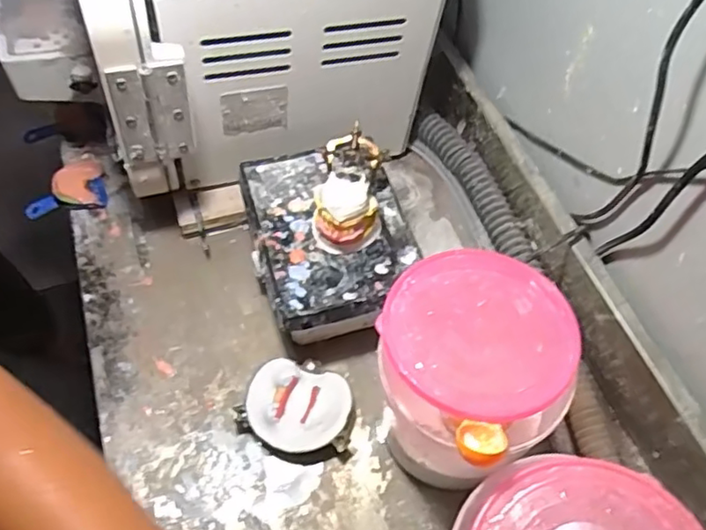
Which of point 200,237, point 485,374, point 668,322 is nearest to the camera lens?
point 485,374

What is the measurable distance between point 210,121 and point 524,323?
14.81 inches

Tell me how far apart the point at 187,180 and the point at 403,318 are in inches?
13.48

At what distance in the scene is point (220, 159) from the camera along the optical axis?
0.696m

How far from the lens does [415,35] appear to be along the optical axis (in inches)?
24.81

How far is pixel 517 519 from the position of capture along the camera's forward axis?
430 millimetres

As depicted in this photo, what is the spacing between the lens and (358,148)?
628mm

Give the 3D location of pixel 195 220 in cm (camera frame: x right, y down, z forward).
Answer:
(-18.5, -5.2, 71.8)

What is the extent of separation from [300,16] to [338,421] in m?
0.386

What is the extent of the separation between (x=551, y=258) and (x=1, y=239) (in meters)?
1.575

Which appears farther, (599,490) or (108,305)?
(108,305)

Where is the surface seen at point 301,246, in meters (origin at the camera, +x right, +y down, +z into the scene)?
(-0.053, -0.020, 0.630)

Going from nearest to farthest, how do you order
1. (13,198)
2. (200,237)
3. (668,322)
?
(668,322) → (200,237) → (13,198)

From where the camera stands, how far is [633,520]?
408 mm

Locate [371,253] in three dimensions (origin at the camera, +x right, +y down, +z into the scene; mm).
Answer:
(18, -12, 625)

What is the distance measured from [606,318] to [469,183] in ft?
0.742

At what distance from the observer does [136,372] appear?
24.92 inches

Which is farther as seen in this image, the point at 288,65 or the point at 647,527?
the point at 288,65

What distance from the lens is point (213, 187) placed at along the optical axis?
29.32 inches

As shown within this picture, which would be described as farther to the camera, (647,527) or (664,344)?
(664,344)

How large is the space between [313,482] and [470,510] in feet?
0.637

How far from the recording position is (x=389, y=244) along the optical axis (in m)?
0.633

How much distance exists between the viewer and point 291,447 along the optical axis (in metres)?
0.582
